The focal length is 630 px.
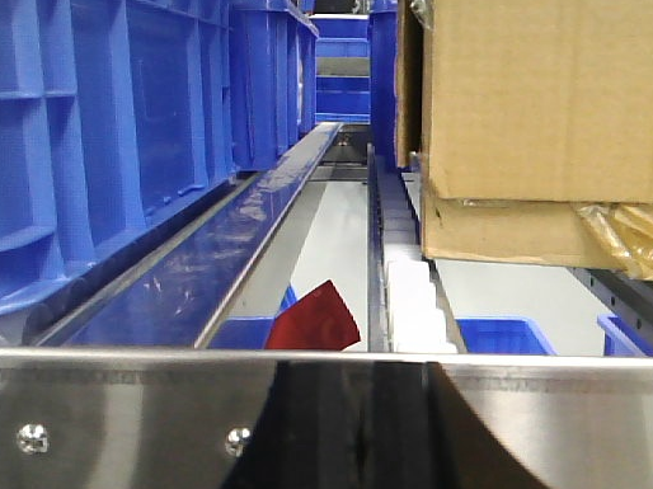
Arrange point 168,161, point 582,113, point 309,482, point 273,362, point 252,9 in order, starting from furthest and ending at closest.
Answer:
point 252,9
point 168,161
point 582,113
point 273,362
point 309,482

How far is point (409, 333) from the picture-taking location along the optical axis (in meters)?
0.278

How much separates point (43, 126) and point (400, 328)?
170 millimetres

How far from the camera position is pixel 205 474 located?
0.189 m

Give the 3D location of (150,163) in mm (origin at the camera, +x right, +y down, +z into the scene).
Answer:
(-105, -49, 384)

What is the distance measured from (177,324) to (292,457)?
0.171m

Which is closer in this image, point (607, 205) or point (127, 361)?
point (127, 361)

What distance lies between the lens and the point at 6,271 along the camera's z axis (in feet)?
0.819

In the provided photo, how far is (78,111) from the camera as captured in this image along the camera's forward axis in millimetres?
286

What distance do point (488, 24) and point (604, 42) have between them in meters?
0.054

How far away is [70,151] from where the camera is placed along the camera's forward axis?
0.280 m

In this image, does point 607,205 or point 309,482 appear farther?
point 607,205

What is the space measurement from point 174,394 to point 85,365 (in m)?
0.027

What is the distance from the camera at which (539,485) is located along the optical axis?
0.075 m

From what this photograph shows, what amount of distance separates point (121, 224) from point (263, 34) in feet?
1.245

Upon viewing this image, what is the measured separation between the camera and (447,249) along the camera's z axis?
1.100ft

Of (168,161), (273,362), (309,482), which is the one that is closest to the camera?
(309,482)

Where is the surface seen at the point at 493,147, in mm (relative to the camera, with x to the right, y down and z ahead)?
(82, -48, 309)

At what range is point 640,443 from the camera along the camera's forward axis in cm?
18.4

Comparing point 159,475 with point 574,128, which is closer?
point 159,475

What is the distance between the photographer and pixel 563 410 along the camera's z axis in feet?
0.608

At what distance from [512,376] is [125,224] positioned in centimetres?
23.5

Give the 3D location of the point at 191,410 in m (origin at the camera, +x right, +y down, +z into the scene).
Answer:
(-0.040, 0.049, 0.190)
